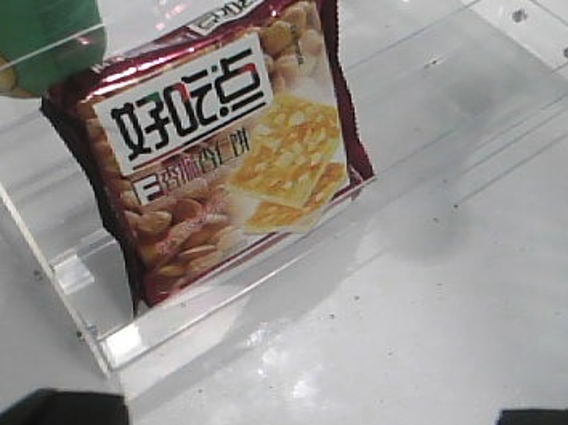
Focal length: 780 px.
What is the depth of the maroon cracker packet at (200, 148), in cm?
37.9
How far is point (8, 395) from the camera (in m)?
0.38
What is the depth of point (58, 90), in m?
0.33
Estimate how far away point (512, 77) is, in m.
0.51
